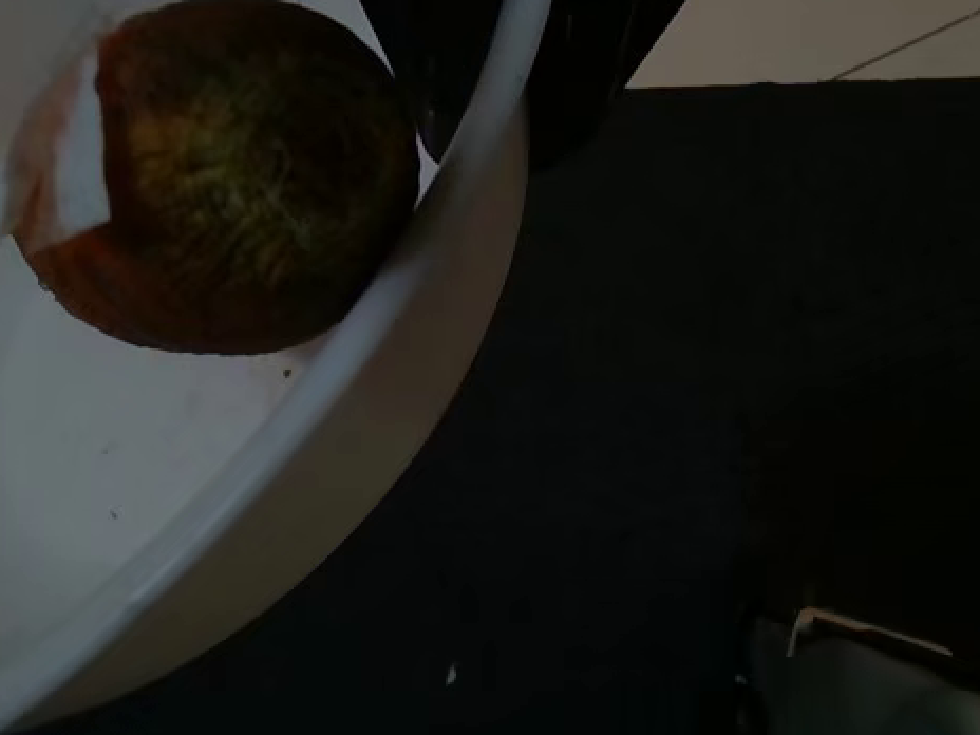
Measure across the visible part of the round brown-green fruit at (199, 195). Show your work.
Actual span: about 3.6 cm
Edges: (108, 334), (321, 14)
Span in the image = sqrt((321 - 108)^2 + (334 - 14)^2) = 384 px
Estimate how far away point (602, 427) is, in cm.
46.6
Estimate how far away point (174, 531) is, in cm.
6.0
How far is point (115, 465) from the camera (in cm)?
13.0
